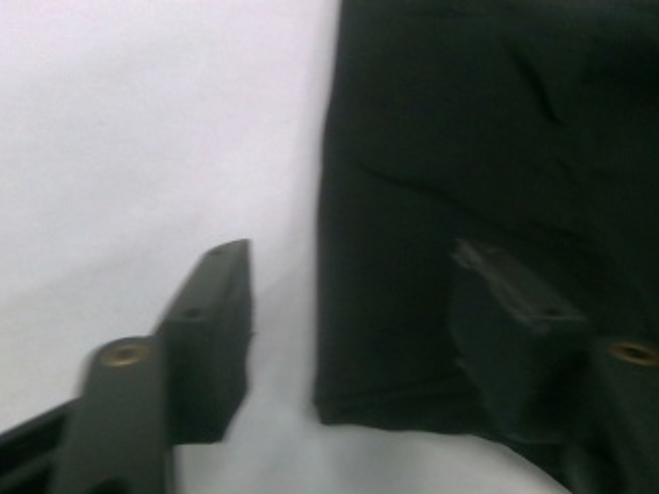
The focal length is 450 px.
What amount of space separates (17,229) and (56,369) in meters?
0.042

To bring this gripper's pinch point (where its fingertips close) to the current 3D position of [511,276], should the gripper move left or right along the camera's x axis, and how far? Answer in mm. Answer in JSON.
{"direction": "right", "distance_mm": 30}

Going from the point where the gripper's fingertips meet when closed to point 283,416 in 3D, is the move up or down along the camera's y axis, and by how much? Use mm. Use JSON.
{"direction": "down", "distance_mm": 40}

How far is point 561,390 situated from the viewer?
0.236 ft

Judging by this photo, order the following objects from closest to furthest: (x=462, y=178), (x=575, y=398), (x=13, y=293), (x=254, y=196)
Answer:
1. (x=575, y=398)
2. (x=13, y=293)
3. (x=254, y=196)
4. (x=462, y=178)

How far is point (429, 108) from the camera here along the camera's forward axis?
0.177 meters

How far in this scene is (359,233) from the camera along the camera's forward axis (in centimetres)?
14.4

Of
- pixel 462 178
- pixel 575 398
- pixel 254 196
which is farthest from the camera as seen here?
pixel 462 178

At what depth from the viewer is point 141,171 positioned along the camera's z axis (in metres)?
0.138

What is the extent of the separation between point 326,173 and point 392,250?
37mm

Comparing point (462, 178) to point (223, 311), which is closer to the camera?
point (223, 311)

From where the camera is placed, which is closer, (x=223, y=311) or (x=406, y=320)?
(x=223, y=311)

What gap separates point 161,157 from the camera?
14.2 cm

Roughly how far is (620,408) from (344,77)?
149 mm

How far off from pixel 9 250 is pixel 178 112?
0.067m

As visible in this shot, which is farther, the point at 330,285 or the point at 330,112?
the point at 330,112

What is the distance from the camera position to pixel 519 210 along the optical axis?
0.169 m

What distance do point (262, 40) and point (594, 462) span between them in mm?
166

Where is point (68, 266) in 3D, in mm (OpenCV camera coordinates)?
(-73, 5, 122)

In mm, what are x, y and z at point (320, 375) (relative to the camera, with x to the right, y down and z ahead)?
(-3, 34, 119)

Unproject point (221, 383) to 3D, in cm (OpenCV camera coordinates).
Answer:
(-1.7, 2.2, 7.1)

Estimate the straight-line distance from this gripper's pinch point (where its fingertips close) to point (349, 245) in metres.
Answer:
0.028

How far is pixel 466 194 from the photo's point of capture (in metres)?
0.165

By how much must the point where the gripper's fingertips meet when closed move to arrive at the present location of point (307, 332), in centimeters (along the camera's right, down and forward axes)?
(-1.1, 1.7, 1.5)

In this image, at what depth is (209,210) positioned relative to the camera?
0.460 feet

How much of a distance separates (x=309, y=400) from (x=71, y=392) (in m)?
0.062

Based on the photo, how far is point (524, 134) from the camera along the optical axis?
0.183m
